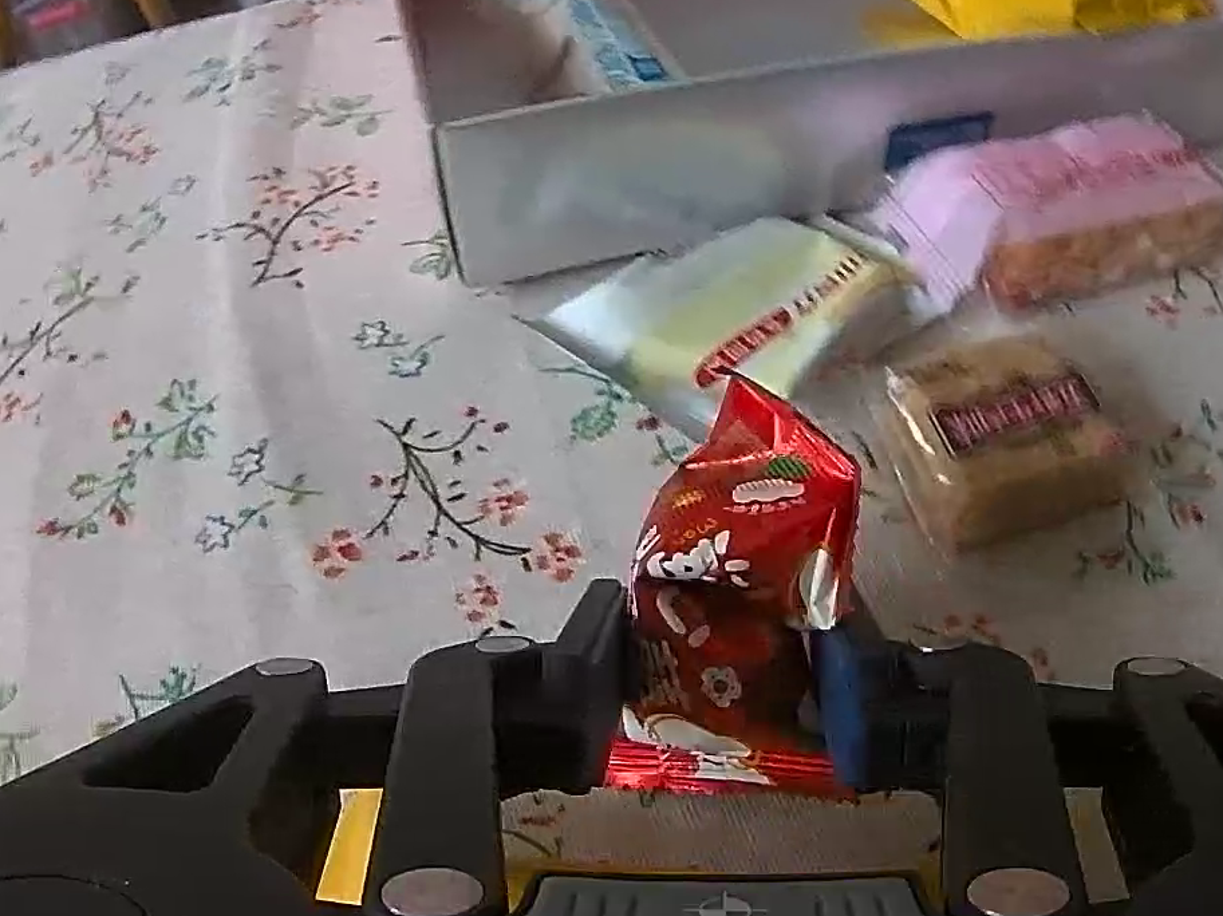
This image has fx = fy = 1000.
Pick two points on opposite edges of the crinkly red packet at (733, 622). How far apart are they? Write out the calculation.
Physical size ~ 5.9 cm
Endpoints: (721, 788), (752, 383)
Size in pixels = sqrt((752 - 721)**2 + (788 - 383)**2) = 406 px
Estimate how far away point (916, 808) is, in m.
0.153
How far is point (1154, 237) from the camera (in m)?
0.233
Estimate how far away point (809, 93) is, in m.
0.226
